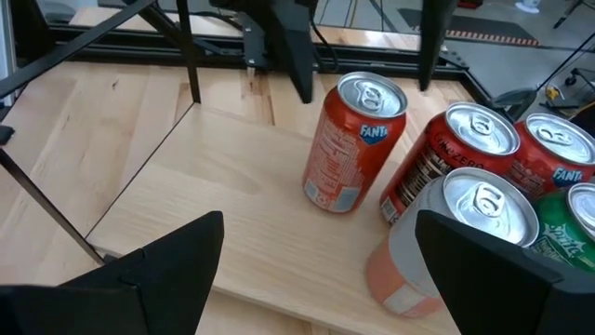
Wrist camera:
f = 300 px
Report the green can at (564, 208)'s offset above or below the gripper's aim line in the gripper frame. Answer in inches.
down by 1.2 inches
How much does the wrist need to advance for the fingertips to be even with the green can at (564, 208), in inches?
2.7 inches
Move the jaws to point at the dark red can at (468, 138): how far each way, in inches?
right by 4.4 inches, up by 0.1 inches
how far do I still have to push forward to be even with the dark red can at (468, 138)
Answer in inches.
4.3 inches
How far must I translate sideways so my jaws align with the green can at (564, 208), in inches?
right by 6.1 inches
